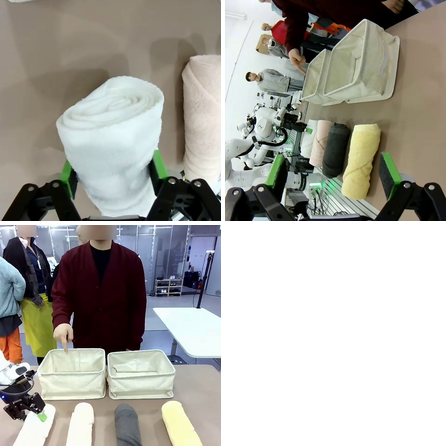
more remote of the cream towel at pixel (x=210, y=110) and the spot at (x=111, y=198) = The cream towel at pixel (x=210, y=110).
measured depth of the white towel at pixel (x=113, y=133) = 10 centimetres.
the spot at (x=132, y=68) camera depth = 17 centimetres.
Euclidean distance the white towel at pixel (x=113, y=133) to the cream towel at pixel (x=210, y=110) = 14 centimetres.
